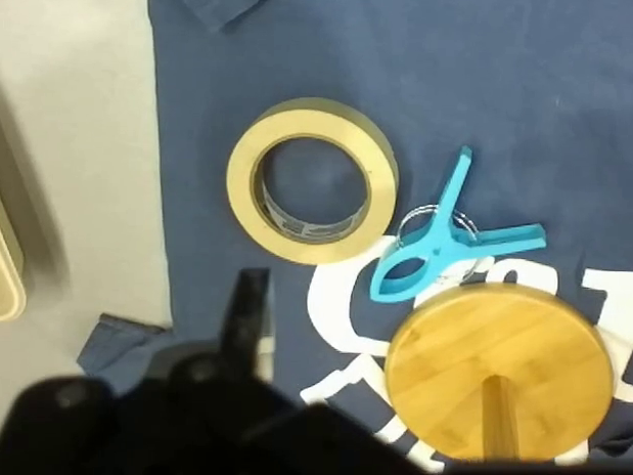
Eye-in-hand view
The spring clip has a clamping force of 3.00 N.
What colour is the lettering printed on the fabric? The lettering is white.
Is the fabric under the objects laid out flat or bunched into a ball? Laid out flat
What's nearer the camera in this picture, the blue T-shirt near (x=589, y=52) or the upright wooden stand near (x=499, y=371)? The blue T-shirt.
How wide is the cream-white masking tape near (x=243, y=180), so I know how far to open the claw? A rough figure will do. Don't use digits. Twelve centimetres.
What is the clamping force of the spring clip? 3.00 N
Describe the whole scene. A printed shirt is spread over a pale surface, with a roll of tape, a plastic clip and a round wooden stand resting on it. Part of a dark gripper shows at the lower left, and the edge of a pale container is visible at the far left.
